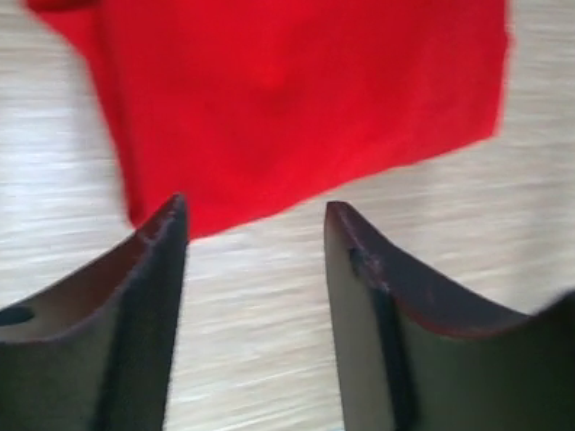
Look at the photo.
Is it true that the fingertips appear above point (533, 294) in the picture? Yes.
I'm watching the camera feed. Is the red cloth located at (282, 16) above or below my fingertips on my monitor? The red cloth located at (282, 16) appears above the fingertips in the camera image.
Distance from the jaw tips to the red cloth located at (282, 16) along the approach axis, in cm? 16.8 cm more.
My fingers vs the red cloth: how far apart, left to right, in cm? Should be 1.0 cm right.
